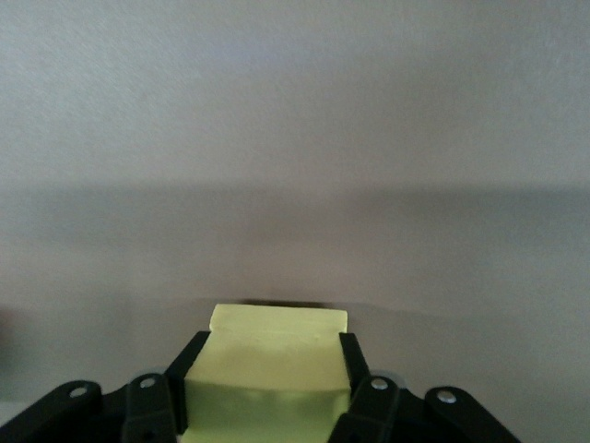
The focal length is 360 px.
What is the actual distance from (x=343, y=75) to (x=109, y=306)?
0.541 feet

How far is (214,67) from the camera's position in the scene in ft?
0.524

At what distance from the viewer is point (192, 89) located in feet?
0.531

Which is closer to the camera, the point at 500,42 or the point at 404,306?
the point at 500,42

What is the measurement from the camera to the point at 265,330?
14.5 centimetres

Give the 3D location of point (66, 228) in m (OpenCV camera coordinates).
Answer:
(-0.116, 0.001, 0.178)

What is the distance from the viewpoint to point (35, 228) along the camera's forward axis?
178mm

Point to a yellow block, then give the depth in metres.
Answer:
[269, 370], 0.122 metres

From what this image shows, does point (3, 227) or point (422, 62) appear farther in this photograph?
point (3, 227)

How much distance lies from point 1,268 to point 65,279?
1.32 inches

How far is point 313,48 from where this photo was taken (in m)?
0.157

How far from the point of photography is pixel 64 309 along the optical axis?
188 millimetres

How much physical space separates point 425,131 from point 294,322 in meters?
0.104

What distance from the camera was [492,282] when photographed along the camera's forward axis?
0.583 feet

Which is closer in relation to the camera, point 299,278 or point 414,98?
point 414,98

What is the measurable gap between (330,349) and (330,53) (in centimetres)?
12.5

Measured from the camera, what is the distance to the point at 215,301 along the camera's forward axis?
185 millimetres

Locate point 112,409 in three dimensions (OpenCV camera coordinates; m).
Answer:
(-0.056, 0.055, 0.106)
